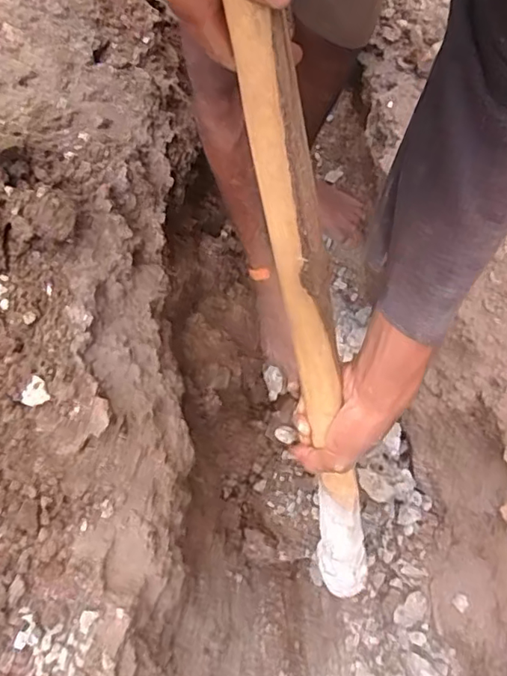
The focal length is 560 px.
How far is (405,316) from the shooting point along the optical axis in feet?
1.33

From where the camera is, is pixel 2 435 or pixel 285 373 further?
pixel 285 373

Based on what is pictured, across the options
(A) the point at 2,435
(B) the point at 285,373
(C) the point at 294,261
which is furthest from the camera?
(B) the point at 285,373

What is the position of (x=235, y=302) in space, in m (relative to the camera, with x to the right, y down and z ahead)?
(-0.029, -0.062, 0.921)

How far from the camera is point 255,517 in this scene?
73.7 cm

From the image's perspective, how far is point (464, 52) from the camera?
29.4cm

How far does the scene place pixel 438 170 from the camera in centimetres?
33.5

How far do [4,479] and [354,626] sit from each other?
507 mm

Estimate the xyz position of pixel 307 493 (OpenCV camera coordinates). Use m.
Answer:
(0.068, 0.189, 0.711)

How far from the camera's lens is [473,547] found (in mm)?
686

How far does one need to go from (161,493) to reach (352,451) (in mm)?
226

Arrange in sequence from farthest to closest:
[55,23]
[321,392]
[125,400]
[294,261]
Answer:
[55,23]
[125,400]
[321,392]
[294,261]

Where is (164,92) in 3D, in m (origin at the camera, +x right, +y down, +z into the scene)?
(-0.129, -0.358, 0.788)

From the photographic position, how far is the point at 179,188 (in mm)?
785

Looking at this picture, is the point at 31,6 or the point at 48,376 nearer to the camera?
the point at 48,376

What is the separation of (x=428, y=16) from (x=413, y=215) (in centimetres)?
52.2

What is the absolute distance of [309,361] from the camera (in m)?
0.44

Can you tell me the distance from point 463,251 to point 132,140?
497 mm

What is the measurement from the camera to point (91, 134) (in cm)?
66.8

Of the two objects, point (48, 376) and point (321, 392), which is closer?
point (321, 392)

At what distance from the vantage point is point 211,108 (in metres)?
0.63

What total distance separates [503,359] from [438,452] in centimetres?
16.8

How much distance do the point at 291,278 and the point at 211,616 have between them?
505 mm
